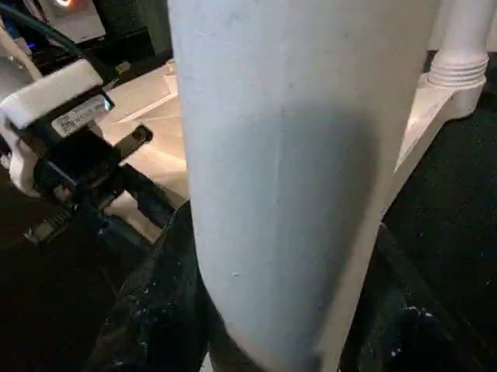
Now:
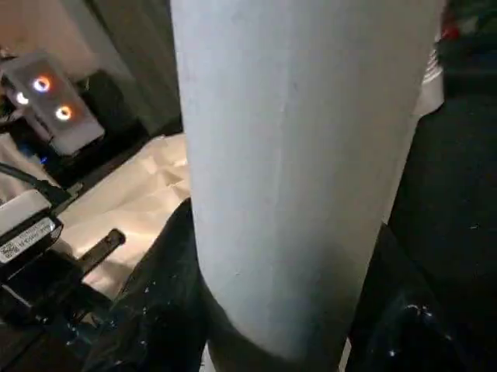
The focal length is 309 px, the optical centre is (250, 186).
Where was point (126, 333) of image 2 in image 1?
on the gripper
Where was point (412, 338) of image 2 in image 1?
on the gripper
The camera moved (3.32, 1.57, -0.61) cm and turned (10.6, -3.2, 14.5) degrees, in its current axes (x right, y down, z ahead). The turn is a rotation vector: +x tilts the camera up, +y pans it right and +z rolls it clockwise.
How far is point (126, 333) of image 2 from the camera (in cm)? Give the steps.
Same point in image 1: it moves with the camera, so can't triangulate
Estimated depth ≈ 5.6 cm
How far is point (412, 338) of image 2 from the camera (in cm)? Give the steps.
Same point in image 1: it moves with the camera, so can't triangulate
Estimated depth ≈ 6.1 cm
